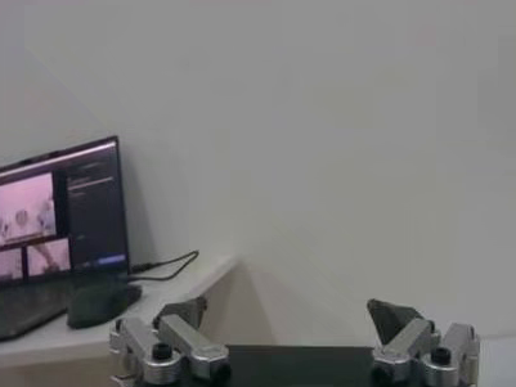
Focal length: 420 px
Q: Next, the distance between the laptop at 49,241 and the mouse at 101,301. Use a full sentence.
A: The laptop at 49,241 and the mouse at 101,301 sit about 353 millimetres from each other.
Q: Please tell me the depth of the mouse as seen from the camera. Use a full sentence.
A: The picture puts the mouse at a depth of 488 millimetres.
